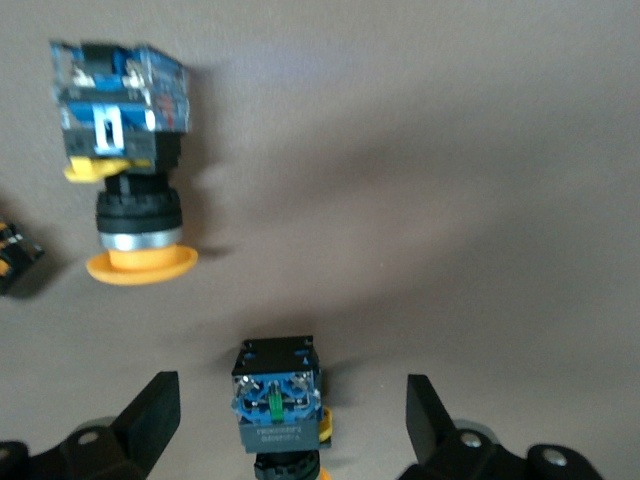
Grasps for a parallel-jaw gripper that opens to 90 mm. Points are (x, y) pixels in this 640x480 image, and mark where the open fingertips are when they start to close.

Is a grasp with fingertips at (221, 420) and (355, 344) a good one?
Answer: Yes

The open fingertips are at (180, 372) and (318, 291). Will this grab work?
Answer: No

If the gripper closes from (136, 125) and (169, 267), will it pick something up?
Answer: No

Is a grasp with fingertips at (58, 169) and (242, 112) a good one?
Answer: Yes

